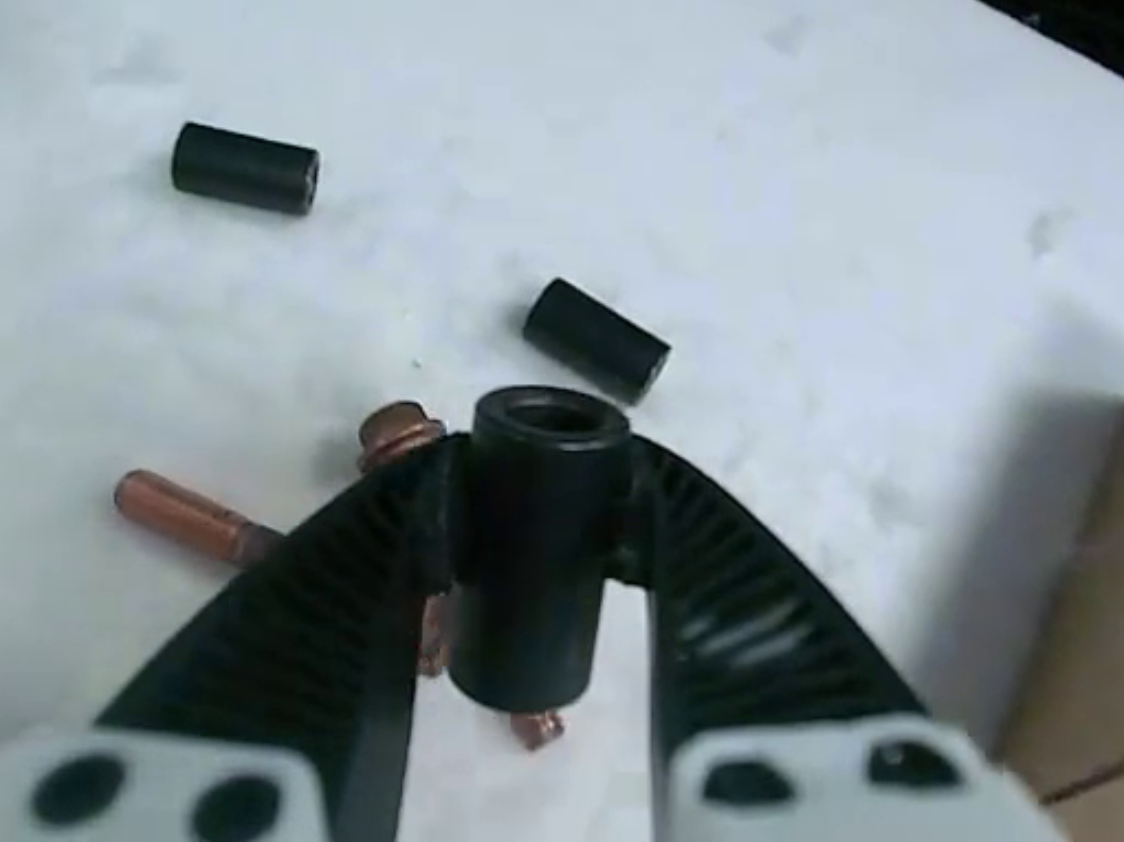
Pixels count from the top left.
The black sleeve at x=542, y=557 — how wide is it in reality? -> Approximately 2 cm.
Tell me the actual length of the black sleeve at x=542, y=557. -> Approximately 4 cm.
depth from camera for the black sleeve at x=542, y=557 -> Approximately 12 cm.
